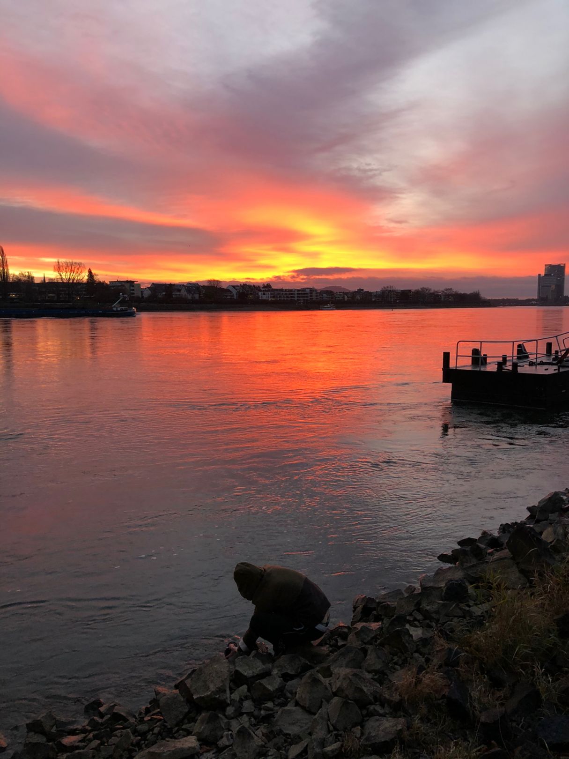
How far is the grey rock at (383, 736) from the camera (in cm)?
441.8
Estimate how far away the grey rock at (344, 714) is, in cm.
465.6
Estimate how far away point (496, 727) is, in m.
4.348
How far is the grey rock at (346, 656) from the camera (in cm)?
550.8
